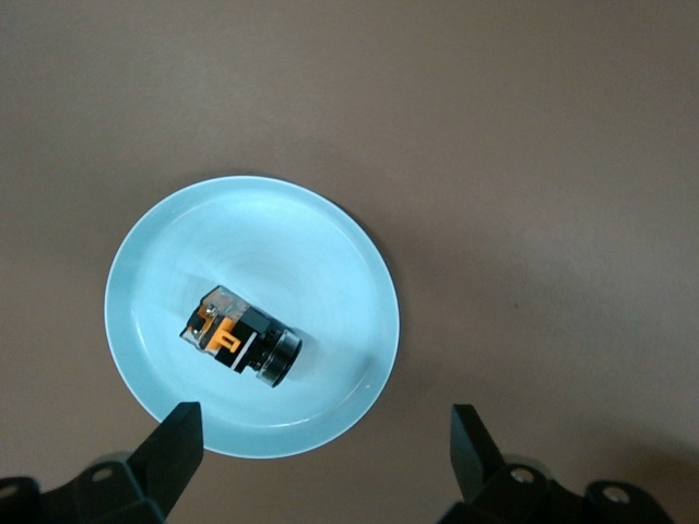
Checking: how far is the blue plate at (142, 278) from my camera right now?
a. 52.1 inches b. 10.7 inches c. 18.2 inches d. 30.8 inches
Answer:
b
Checking: how far is point (624, 27) from my camera right now?
a. 51.2 inches b. 9.7 inches c. 29.4 inches d. 16.9 inches
Answer:
b
Checking: how far is point (545, 135) from my camera right now?
a. 10.2 inches b. 33.4 inches c. 18.4 inches d. 60.5 inches
Answer:
a
Checking: how far is point (305, 260) from my camera right now?
a. 21.0 inches b. 10.7 inches c. 2.8 inches d. 5.4 inches
Answer:
b
Checking: how far is point (430, 27) from my camera right now?
a. 9.7 inches b. 2.5 inches c. 4.9 inches
Answer:
a
